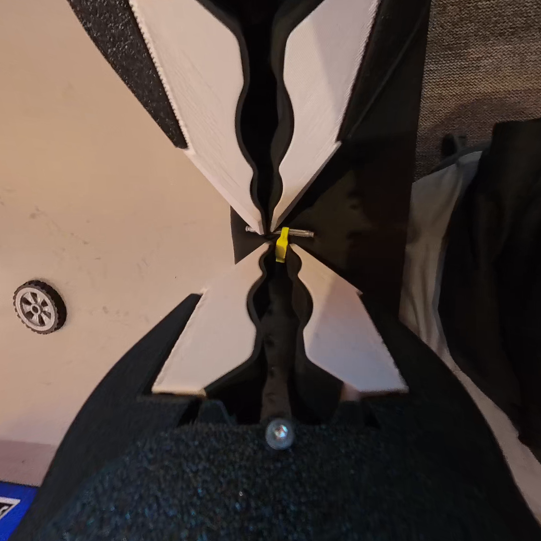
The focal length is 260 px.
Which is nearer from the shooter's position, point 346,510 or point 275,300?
point 346,510

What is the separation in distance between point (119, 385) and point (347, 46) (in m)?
0.109

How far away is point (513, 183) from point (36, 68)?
1.143 ft

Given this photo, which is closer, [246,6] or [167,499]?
[167,499]

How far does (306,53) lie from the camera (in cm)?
7.2

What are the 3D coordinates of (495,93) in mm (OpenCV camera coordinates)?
(658, -514, 709)

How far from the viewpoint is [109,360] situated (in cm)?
23.1

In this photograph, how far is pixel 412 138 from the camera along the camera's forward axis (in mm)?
119

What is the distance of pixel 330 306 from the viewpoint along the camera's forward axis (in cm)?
8.7

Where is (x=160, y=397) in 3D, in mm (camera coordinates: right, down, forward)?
(-26, 30, 64)

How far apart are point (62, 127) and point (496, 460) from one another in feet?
0.876

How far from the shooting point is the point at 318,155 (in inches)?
3.90

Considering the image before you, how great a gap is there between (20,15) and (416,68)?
0.242m

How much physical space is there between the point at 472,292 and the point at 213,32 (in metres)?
0.262

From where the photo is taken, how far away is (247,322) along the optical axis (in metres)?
0.082

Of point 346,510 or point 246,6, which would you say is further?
point 246,6

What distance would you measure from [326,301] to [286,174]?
2.12 inches

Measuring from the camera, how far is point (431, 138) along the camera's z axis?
0.779 metres

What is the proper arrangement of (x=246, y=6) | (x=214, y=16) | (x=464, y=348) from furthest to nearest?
(x=464, y=348) → (x=246, y=6) → (x=214, y=16)

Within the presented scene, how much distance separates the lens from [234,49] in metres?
0.071

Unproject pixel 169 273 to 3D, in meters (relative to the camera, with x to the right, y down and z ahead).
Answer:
(-0.072, 0.002, 0.195)

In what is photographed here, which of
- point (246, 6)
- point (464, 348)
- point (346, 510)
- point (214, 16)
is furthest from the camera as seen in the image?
point (464, 348)

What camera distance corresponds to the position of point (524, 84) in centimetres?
68.8
